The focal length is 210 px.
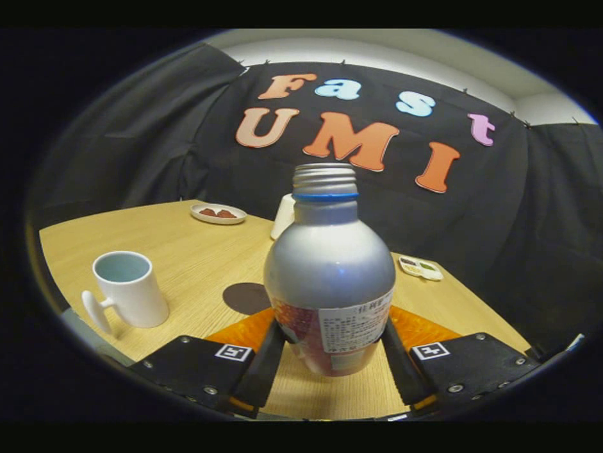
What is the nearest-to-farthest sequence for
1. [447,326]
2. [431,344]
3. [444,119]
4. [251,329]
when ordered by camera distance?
[431,344] → [251,329] → [447,326] → [444,119]

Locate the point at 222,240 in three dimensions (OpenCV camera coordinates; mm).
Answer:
(-228, 46, 558)

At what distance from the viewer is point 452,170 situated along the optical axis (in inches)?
27.56

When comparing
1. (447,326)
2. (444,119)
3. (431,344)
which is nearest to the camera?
(431,344)

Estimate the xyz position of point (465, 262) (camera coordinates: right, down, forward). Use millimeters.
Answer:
(737, 191, 703)

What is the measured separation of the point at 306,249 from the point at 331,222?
0.058ft

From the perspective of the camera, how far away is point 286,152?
2.925ft

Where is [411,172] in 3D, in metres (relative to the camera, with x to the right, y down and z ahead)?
(0.460, -0.269, 0.758)

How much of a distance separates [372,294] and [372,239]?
1.23 inches

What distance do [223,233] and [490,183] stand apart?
1155 mm

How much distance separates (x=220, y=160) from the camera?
977 mm

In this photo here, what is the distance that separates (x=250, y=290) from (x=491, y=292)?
107.9 cm

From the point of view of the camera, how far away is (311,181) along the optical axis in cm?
9.1

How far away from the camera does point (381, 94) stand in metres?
0.740

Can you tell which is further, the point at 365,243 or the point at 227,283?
the point at 227,283

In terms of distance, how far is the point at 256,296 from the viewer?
341 millimetres

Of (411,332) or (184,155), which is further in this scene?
(184,155)

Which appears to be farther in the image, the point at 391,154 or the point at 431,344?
the point at 391,154

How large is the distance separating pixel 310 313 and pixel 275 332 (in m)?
0.043

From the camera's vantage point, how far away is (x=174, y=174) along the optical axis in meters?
0.947

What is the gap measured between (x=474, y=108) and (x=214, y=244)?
4.556 feet

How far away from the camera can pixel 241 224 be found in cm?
76.6

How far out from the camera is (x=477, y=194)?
0.669 meters
